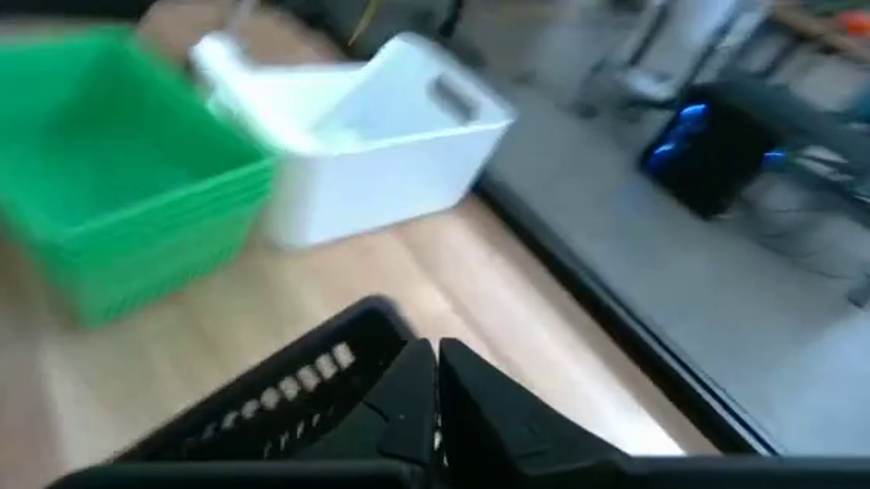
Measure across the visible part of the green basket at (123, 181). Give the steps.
Real size ≈ 17.0 cm
Opposite edges: (10, 40), (206, 271)
Apparent size = sqrt((206 - 10)^2 + (271 - 40)^2) = 303 px
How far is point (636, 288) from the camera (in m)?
1.81
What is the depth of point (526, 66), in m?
3.03
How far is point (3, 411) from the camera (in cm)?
21.0
